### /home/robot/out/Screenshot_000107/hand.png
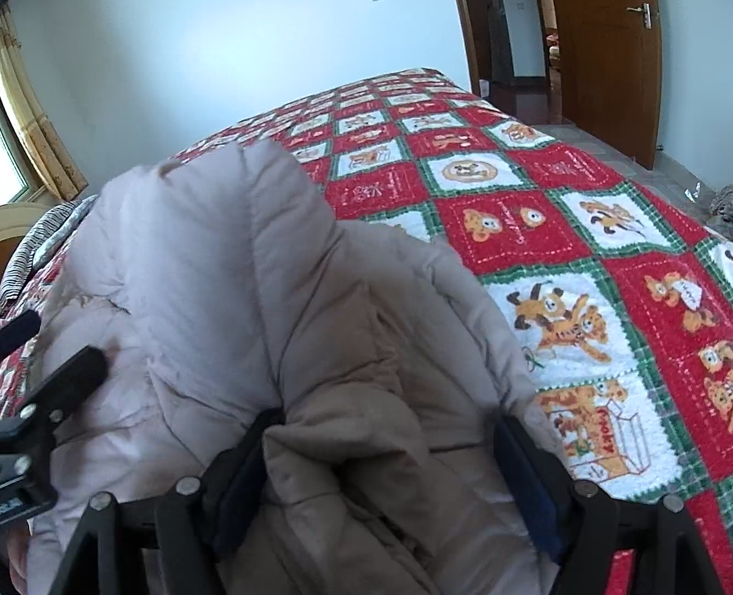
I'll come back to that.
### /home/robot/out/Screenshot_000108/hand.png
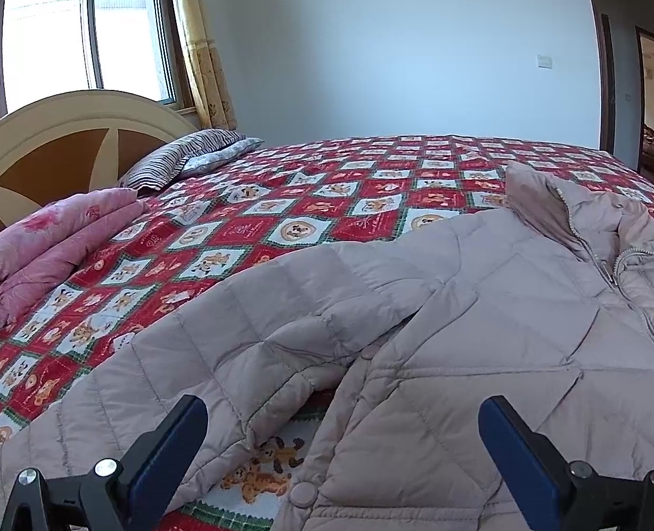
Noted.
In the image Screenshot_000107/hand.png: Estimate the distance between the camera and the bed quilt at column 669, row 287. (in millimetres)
148 mm from the camera.
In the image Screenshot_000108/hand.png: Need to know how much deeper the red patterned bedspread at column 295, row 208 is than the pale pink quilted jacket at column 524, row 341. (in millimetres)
384 mm more distance.
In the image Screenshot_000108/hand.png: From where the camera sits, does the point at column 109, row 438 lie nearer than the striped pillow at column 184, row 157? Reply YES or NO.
YES
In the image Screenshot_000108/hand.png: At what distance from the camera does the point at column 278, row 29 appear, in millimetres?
Estimated at 1876 mm.
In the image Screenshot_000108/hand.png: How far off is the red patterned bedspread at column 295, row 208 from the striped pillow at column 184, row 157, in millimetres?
roughly 862 mm
